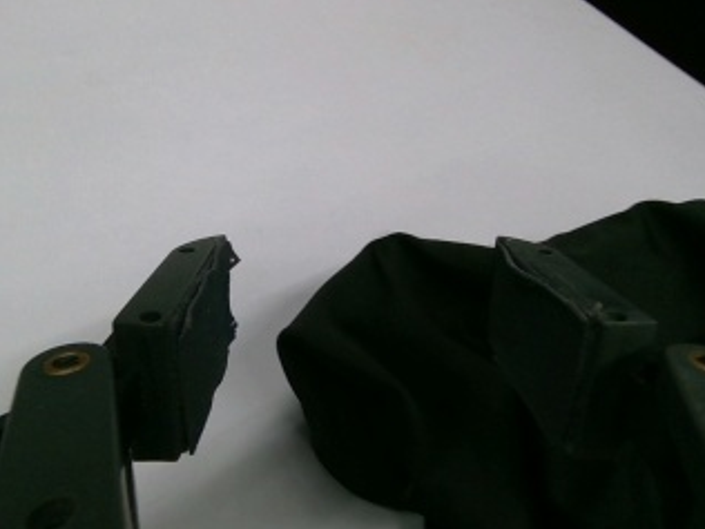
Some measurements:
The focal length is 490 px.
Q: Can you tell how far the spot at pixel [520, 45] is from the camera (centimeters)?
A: It's 33.3 cm away.
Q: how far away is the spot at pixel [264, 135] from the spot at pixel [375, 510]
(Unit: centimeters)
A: 14.5 cm
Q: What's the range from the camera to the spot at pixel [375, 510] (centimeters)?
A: Maybe 12.7 cm.
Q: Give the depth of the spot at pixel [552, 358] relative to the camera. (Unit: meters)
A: The depth is 0.078 m.
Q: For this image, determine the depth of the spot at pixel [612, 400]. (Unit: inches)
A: 2.8 in from the camera.
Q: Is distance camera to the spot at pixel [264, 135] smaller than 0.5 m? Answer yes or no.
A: yes
